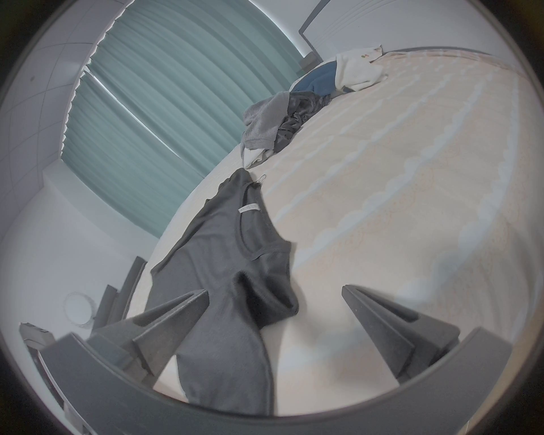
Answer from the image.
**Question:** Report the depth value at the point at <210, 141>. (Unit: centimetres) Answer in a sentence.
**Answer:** The distance between the lens and the point at <210, 141> is 143.0 cm.

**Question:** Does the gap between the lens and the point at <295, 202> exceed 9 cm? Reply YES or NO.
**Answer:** YES

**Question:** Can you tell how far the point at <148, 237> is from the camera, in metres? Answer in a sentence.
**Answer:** The point at <148, 237> lies at roughly 2.056 m from the camera.

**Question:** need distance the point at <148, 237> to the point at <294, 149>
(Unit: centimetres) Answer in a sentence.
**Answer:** Measured in 3D, the distance from the point at <148, 237> to the point at <294, 149> is 284.3 cm.

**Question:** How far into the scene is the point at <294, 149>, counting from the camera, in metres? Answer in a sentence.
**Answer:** From the viewpoint of this photo, the point at <294, 149> is 0.296 m away.

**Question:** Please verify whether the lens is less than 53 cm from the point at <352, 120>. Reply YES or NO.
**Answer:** YES

